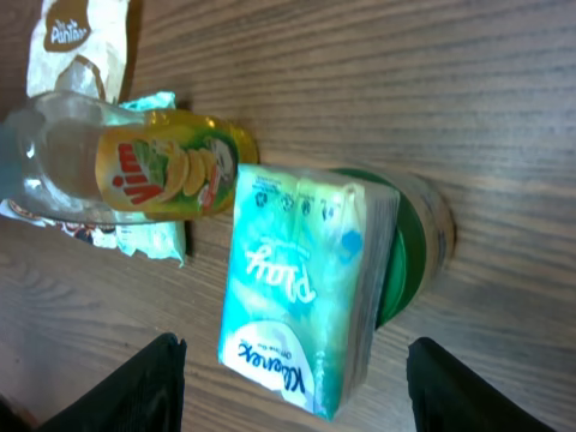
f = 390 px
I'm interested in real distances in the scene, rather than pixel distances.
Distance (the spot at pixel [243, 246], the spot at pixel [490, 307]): 5.3 inches
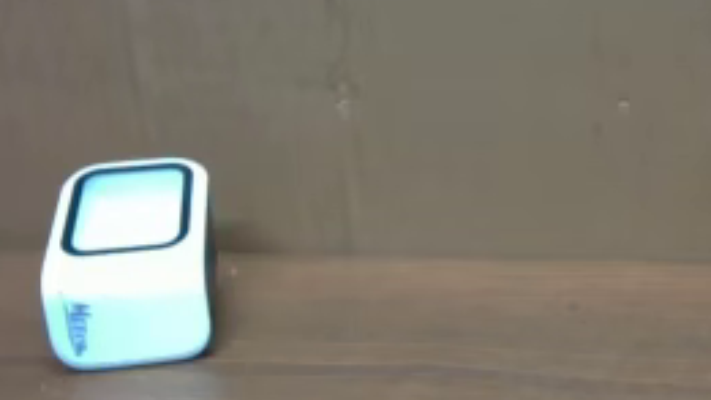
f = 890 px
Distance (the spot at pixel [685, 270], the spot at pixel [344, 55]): 10.8 inches
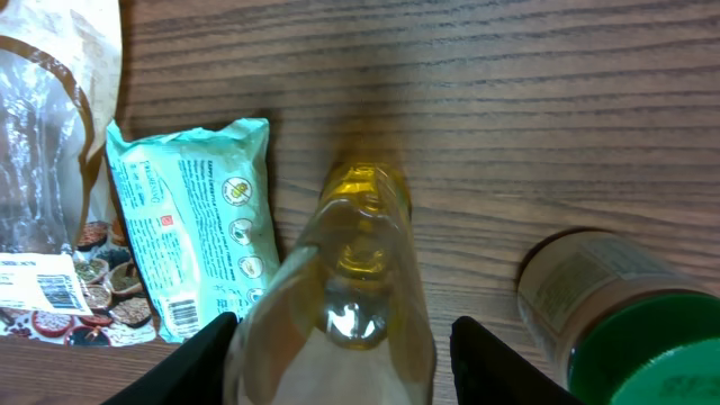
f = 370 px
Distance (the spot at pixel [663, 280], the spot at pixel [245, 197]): 6.5 inches
